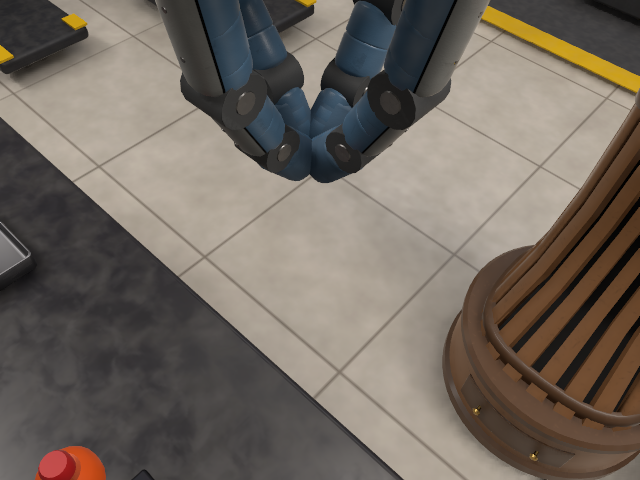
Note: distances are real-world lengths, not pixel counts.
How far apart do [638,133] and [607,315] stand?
439 mm

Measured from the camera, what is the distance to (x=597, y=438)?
1.330 metres

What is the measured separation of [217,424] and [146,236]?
54.91 inches

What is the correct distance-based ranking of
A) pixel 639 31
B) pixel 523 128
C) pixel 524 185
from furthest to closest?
pixel 639 31
pixel 523 128
pixel 524 185

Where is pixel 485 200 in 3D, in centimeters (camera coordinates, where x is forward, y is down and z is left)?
(215.1, -14.7, -61.6)

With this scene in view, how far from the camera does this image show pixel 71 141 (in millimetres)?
2242

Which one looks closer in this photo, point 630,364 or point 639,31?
point 630,364

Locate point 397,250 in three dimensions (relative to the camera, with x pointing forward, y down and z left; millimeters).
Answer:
(1988, 36, -267)

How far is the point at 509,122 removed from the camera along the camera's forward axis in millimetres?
2431

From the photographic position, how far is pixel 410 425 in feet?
5.293

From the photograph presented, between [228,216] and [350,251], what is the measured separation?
451 millimetres

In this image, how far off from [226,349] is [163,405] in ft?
0.334

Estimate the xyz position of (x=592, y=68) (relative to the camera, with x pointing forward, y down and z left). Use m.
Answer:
(2.648, -0.785, -1.248)

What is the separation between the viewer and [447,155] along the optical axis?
229.0 cm

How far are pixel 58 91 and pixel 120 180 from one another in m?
0.614

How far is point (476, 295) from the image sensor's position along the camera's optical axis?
1555 mm

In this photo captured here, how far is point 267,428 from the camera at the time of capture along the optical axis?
0.683 meters

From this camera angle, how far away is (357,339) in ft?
5.810

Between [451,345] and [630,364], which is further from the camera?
[451,345]

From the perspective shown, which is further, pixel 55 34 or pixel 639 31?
pixel 639 31

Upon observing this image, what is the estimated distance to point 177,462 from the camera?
655 millimetres

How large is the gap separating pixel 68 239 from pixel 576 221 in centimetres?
104.5

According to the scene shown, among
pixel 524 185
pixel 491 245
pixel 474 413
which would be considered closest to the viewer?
pixel 474 413
